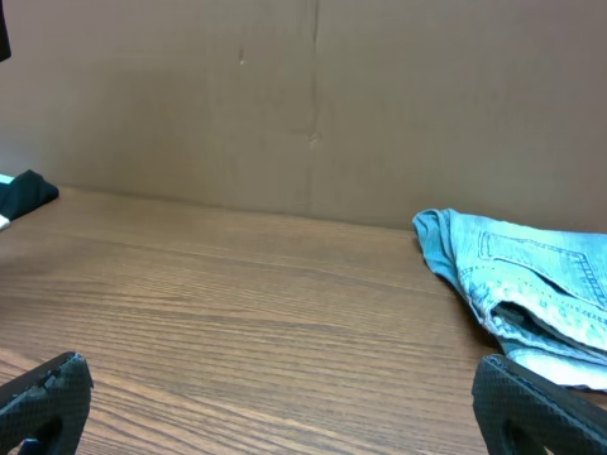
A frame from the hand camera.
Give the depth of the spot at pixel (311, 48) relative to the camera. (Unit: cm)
Roughly 52.9 cm.

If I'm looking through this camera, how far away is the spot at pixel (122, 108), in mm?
It's 628 mm away.

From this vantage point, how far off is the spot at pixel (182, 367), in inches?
13.7 in.

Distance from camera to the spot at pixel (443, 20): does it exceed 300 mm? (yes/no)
yes

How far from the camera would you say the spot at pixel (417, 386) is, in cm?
About 34.8 cm from the camera.

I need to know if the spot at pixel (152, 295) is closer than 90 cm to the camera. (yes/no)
yes

